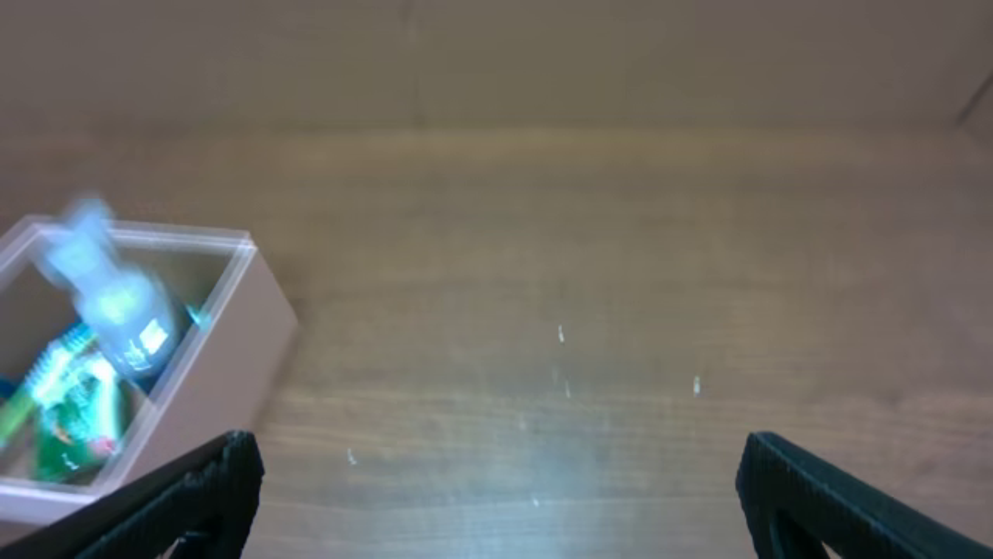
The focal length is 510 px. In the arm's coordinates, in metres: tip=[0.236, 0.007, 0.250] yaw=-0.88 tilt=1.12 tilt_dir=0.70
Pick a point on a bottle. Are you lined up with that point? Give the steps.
Bottle: at (135, 320)
Going straight down, the gripper lands: below the picture
Error right in the picture ≈ -0.225 m
Error up in the picture ≈ 0.141 m
Picture right, in the arm's axes = (cos(yaw), sin(yaw)) = (cos(-0.88), sin(-0.88)) = (0.637, -0.771)
Picture up, in the arm's axes = (-sin(yaw), cos(yaw)) = (0.771, 0.637)
Move = error right * picture right + error up * picture up = -0.225 * (0.637, -0.771) + 0.141 * (0.771, 0.637) = (-0.035, 0.263) m
New position = tip + move = (0.236, 0.007) + (-0.035, 0.263) = (0.201, 0.270) m
Length of the move = sqrt((-0.035)^2 + 0.263^2) = 0.265 m
Lined up (within 0.02 m)? 0.265 >= 0.02, so no
